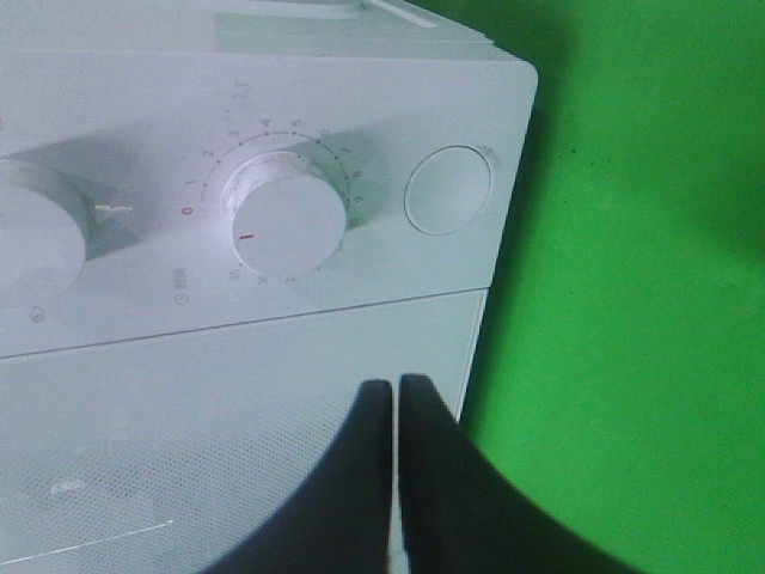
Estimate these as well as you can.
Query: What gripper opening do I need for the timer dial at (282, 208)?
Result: 3.4 centimetres
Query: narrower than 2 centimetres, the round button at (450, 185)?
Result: No
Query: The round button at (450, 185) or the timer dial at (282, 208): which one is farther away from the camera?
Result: The round button
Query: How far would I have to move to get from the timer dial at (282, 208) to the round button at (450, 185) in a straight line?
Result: 6.3 centimetres
